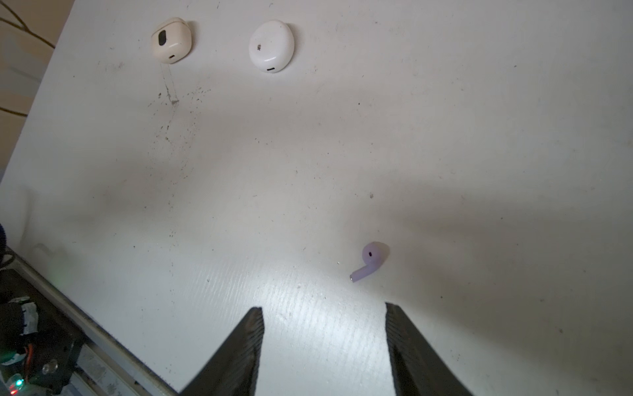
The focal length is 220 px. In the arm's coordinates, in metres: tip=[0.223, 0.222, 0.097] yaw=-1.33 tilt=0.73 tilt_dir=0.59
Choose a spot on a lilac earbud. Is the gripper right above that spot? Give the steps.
Lilac earbud: at (372, 254)
Where the gripper would land: (355, 285)
Gap right in the image ≈ 0.015 m
Gap up in the image ≈ 0.022 m
Image right, in the arm's axes = (cos(yaw), sin(yaw)) = (cos(-1.33), sin(-1.33)) = (0.238, -0.971)
Image up, in the arm's axes = (-sin(yaw), cos(yaw)) = (0.971, 0.238)
Move = gap right · image right + gap up · image up = 0.015 · (0.238, -0.971) + 0.022 · (0.971, 0.238) = (0.025, -0.009) m
Target = tip + move = (0.223, 0.222) + (0.025, -0.009) = (0.248, 0.213) m
Distance to move = √(0.025² + (-0.009)²) = 0.027 m
Lined up (within 0.02 m)? 0.027 ≥ 0.02, so no
